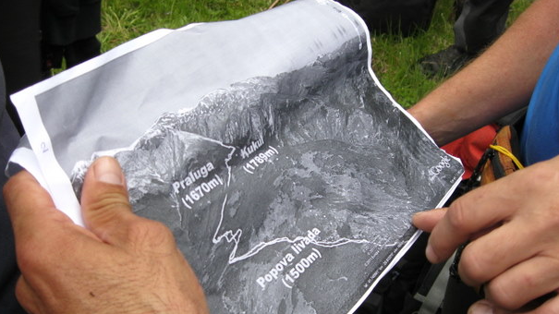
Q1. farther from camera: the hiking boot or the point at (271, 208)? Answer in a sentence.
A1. The hiking boot is farther.

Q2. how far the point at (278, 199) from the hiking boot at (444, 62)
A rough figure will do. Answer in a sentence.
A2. The distance is about 5 ft.

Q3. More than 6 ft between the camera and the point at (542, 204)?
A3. Nope.

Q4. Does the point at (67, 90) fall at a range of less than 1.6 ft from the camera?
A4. Nope.

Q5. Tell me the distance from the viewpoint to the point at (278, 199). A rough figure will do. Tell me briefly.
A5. Approximately 4 ft.

